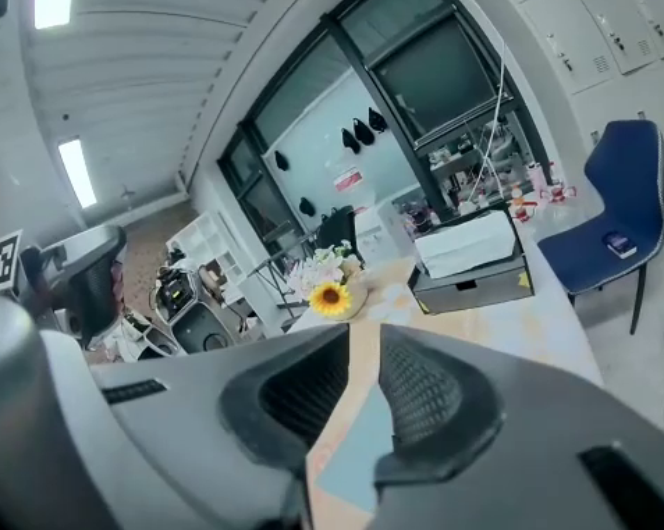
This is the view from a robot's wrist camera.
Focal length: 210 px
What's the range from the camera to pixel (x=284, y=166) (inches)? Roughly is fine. 95
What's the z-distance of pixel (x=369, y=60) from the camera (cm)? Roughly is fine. 118
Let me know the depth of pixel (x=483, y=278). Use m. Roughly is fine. 0.28
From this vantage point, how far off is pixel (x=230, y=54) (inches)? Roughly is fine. 57
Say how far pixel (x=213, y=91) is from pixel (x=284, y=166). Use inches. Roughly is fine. 51
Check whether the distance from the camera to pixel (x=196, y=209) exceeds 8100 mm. No.
